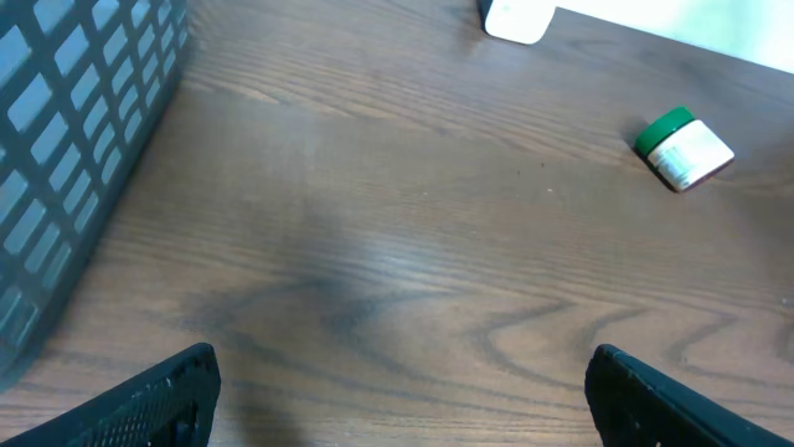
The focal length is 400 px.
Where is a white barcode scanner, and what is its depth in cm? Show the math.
Position in the image: (516, 19)
Endpoints: (483, 22), (548, 22)
Size in the image = 548 - 483 = 65 px
True size ≈ 8.8 cm
Distance = focal length · true size / size in the image = 400 · 8.8 / 65 = 54.2 cm
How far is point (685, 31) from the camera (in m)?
0.704
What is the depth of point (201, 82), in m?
0.381
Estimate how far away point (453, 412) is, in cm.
29.1
